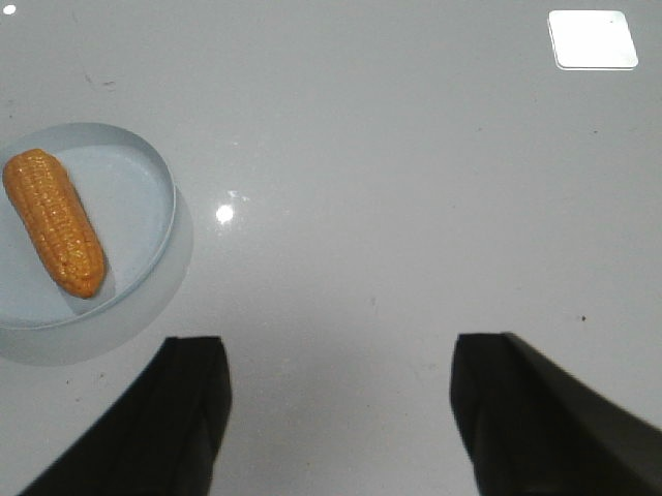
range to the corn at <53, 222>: 372mm
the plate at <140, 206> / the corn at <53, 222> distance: 69mm
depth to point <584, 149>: 437mm
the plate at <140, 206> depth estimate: 424mm
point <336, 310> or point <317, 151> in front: Point <336, 310>
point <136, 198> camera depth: 427mm
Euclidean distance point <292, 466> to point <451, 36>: 412mm
